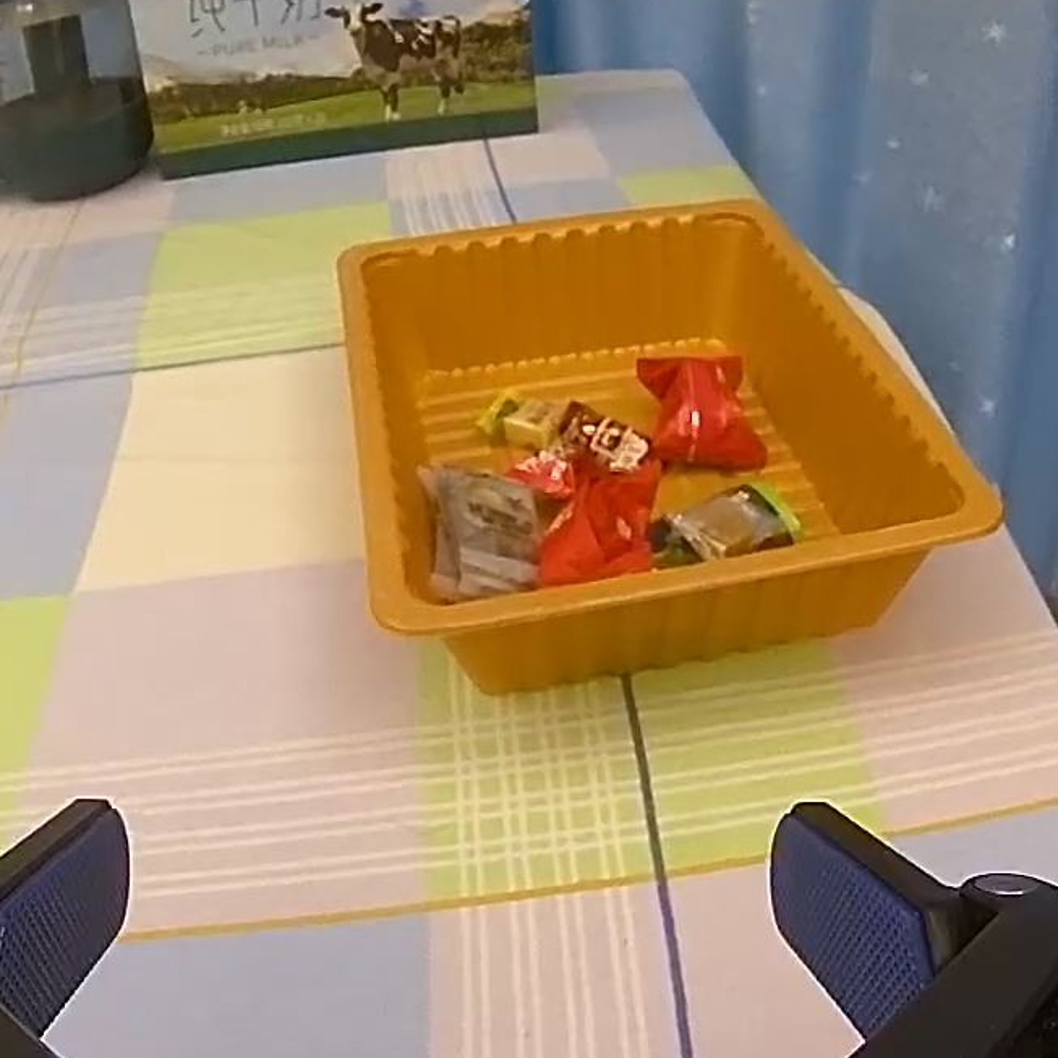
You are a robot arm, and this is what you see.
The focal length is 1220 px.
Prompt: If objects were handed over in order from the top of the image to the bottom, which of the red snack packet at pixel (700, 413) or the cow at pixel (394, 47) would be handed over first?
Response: The cow.

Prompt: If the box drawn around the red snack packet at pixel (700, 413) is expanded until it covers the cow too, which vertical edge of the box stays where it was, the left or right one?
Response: Right.

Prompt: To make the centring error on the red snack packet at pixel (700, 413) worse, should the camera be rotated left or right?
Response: Left.

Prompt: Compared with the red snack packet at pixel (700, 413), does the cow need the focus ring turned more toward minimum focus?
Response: No.

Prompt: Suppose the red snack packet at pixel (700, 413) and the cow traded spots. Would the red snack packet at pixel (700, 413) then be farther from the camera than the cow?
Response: Yes.

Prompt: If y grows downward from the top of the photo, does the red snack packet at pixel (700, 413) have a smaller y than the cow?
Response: No.

